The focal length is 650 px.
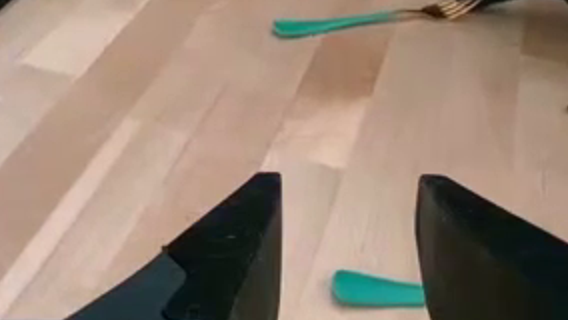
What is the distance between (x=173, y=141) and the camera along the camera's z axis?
0.39 meters

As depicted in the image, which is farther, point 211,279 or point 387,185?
point 387,185

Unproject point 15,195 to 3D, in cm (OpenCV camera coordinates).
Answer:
(-14.8, 1.9, 35.6)

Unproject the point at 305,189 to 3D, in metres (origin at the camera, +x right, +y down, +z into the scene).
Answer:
(0.011, 0.016, 0.370)

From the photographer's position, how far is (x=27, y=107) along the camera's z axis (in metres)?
0.41

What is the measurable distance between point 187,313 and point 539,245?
0.141 ft

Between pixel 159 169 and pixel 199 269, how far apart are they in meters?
0.31

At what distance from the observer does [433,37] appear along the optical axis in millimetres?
479

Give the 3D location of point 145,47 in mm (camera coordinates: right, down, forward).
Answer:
(-99, -81, 454)

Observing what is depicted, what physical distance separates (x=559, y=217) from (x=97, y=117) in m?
0.28

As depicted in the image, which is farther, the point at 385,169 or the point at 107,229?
the point at 385,169

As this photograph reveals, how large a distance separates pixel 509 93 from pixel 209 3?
233 millimetres

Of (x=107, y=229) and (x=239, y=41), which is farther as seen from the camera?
(x=239, y=41)

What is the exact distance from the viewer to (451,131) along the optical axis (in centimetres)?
41.0

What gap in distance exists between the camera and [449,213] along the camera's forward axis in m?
0.09

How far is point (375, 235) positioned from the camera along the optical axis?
1.150 feet

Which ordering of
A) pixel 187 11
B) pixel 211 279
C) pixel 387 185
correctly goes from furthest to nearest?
pixel 187 11, pixel 387 185, pixel 211 279

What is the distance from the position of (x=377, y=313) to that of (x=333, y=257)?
37 mm

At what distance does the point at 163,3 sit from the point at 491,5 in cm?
26.0

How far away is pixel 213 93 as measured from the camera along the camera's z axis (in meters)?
0.42

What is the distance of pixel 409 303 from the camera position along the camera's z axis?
0.32 meters

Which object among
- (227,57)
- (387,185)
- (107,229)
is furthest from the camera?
(227,57)

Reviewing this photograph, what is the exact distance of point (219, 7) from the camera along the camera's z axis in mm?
494
